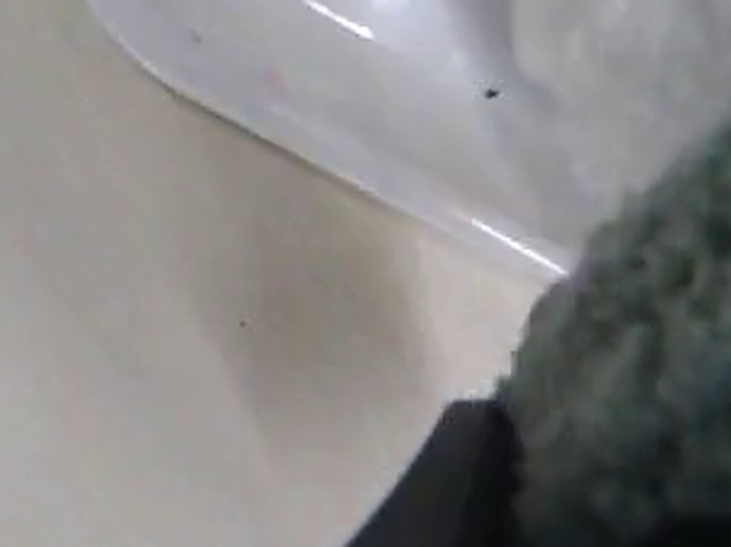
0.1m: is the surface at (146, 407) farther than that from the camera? Yes.
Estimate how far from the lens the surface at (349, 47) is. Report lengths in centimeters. The depth is 18.5cm.
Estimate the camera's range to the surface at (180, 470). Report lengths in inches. It's about 7.9in away.
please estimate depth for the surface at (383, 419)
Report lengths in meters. The camera is 0.202m from the surface at (383, 419).
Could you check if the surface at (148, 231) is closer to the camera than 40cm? Yes.
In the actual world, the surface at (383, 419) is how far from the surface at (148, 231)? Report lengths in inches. Roughly 1.9in in a straight line.
